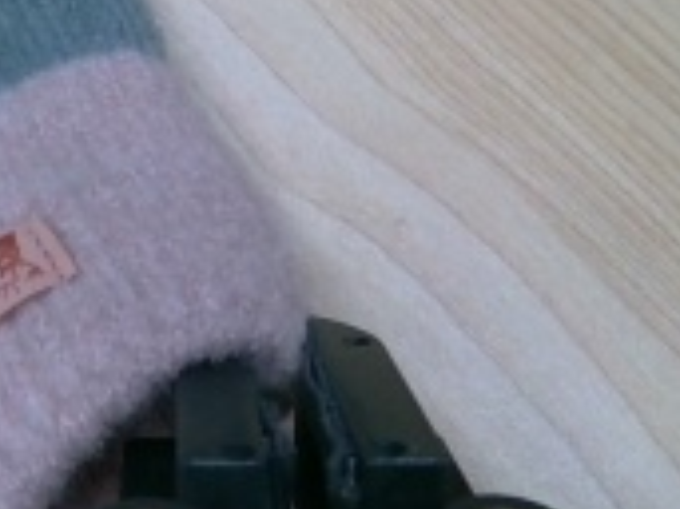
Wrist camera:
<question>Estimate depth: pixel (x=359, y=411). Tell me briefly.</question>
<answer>Along the camera's viewing axis, pixel (x=359, y=411) is 79 mm out.</answer>
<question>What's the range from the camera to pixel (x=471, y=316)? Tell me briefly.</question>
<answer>Pixel (x=471, y=316) is at a depth of 149 mm.</answer>
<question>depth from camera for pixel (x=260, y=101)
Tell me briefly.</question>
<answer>Pixel (x=260, y=101) is at a depth of 155 mm.</answer>
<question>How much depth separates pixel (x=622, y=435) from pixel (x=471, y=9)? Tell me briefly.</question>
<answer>The camera's distance to pixel (x=471, y=9) is greater than its distance to pixel (x=622, y=435) by 23 mm.</answer>
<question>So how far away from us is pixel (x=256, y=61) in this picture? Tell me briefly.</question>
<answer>In camera coordinates, pixel (x=256, y=61) has a depth of 158 mm.</answer>
